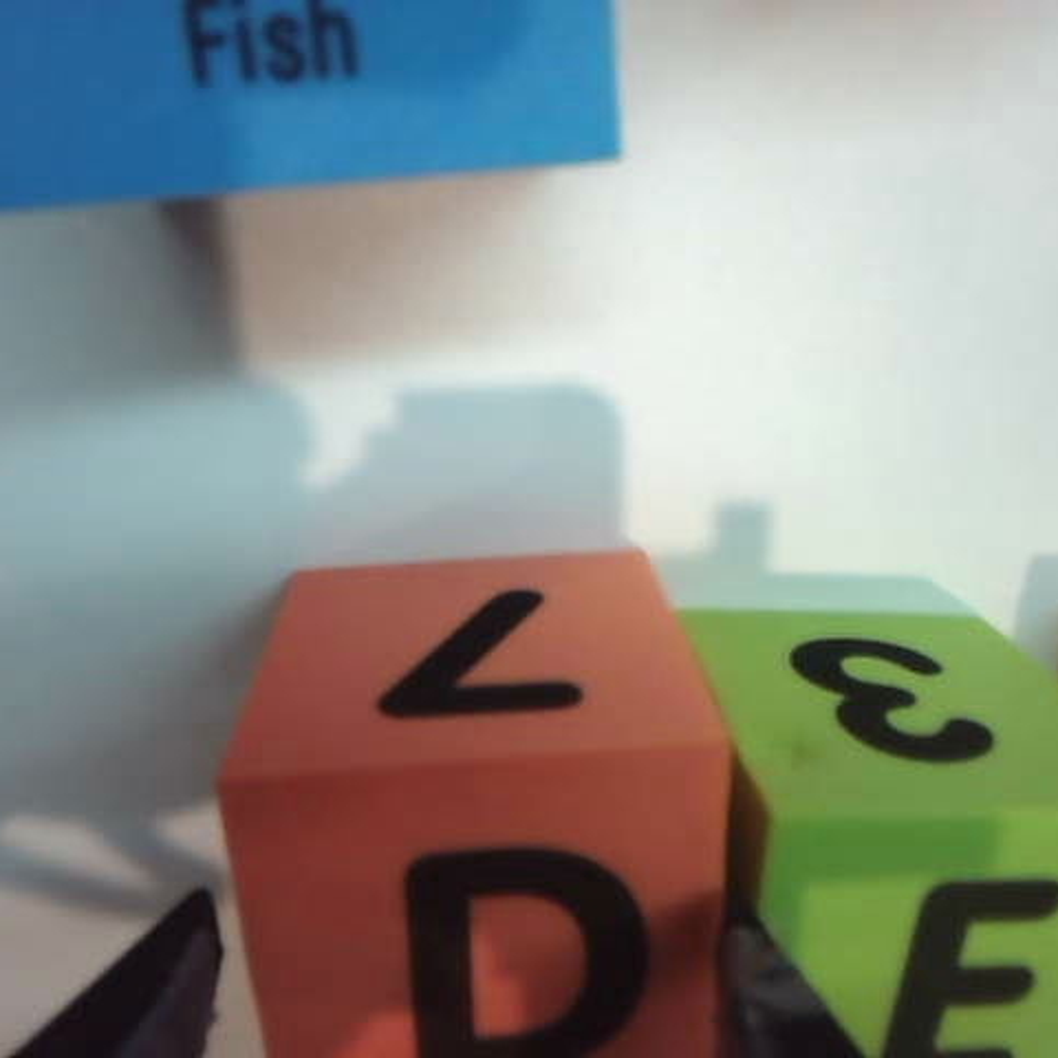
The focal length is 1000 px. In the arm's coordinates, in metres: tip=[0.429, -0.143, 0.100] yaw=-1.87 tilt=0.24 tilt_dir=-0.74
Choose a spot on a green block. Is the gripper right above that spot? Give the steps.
Green block: at (940, 818)
Spot straight below the gripper: (465, 895)
Error right in the image ≈ 0.050 m
Error up in the image ≈ 0.006 m
Image right, in the arm's axes = (cos(yaw), sin(yaw)) = (cos(-1.87), sin(-1.87)) = (-0.295, -0.956)
Image up, in the arm's axes = (-sin(yaw), cos(yaw)) = (0.956, -0.295)
Move = error right × image right + error up × image up = 0.050 × (-0.295, -0.956) + 0.006 × (0.956, -0.295) = (-0.009, -0.050) m
Target = tip + move = (0.429, -0.143) + (-0.009, -0.050) = (0.420, -0.193) m
Distance to move = √((-0.009)² + (-0.050)²) = 0.051 m
Lined up (within 0.02 m)? 0.051 ≥ 0.02, so no
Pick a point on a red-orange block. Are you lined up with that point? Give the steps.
Red-orange block: at (479, 818)
Spot straight below the gripper: (465, 895)
Error right in the image ≈ 0.001 m
Error up in the image ≈ 0.009 m
Image right, in the arm's axes = (cos(yaw), sin(yaw)) = (cos(-1.87), sin(-1.87)) = (-0.295, -0.956)
Image up, in the arm's axes = (-sin(yaw), cos(yaw)) = (0.956, -0.295)
Move = error right × image right + error up × image up = 0.001 × (-0.295, -0.956) + 0.009 × (0.956, -0.295) = (0.008, -0.004) m
Target = tip + move = (0.429, -0.143) + (0.008, -0.004) = (0.437, -0.147) m
Distance to move = √(0.008² + (-0.004)²) = 0.009 m
Lined up (within 0.02 m)? 0.009 < 0.02, so yes
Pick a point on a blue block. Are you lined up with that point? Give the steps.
Blue block: at (270, 89)
Spot straight below the gripper: (465, 895)
Error right in the image ≈ -0.014 m
Error up in the image ≈ 0.073 m
Image right, in the arm's axes = (cos(yaw), sin(yaw)) = (cos(-1.87), sin(-1.87)) = (-0.295, -0.956)
Image up, in the arm's axes = (-sin(yaw), cos(yaw)) = (0.956, -0.295)
Move = error right × image right + error up × image up = -0.014 × (-0.295, -0.956) + 0.073 × (0.956, -0.295) = (0.074, -0.008) m
Target = tip + move = (0.429, -0.143) + (0.074, -0.008) = (0.503, -0.151) m
Distance to move = √(0.074² + (-0.008)²) = 0.074 m
Lined up (within 0.02 m)? 0.074 ≥ 0.02, so no
